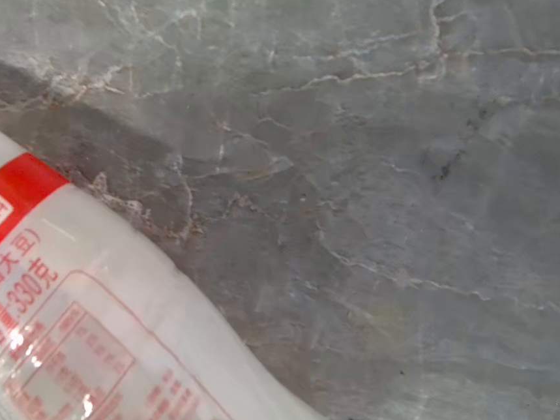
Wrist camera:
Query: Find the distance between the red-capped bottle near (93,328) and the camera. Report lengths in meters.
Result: 0.089 m.
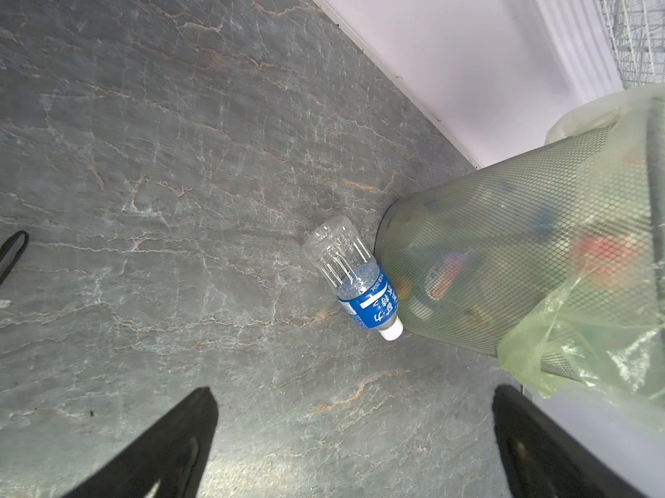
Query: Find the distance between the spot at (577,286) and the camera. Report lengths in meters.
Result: 0.195 m.
